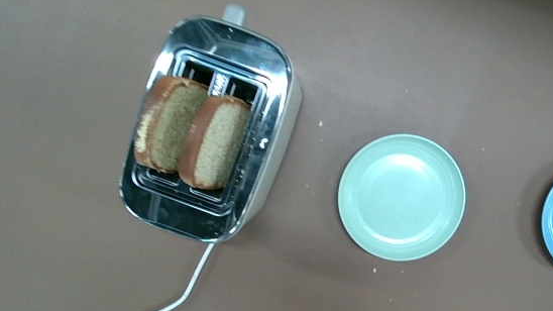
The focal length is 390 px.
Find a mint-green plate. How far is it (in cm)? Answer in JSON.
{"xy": [402, 193], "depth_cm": 62.4}
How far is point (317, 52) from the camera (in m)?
0.609
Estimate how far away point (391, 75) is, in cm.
61.3
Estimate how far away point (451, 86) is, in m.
0.615
